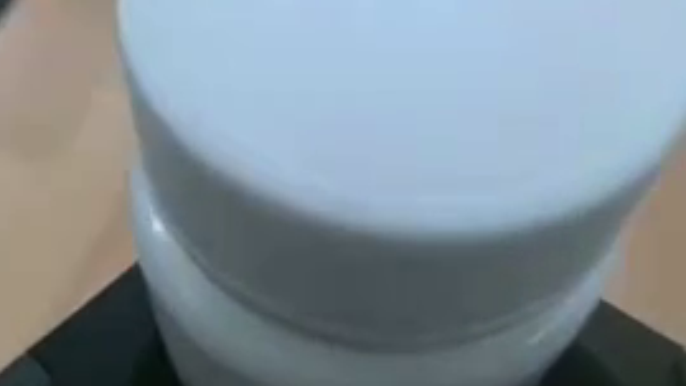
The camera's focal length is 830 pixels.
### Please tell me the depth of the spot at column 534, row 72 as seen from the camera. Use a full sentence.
The depth at the spot at column 534, row 72 is 2.0 inches.

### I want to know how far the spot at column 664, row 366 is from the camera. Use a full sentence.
The spot at column 664, row 366 is at a depth of 3.0 inches.

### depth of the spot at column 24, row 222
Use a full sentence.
The depth at the spot at column 24, row 222 is 8.0 inches.

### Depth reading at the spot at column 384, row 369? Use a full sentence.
From the lens, the spot at column 384, row 369 is about 2.3 inches away.

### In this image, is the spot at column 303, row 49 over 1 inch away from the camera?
Yes

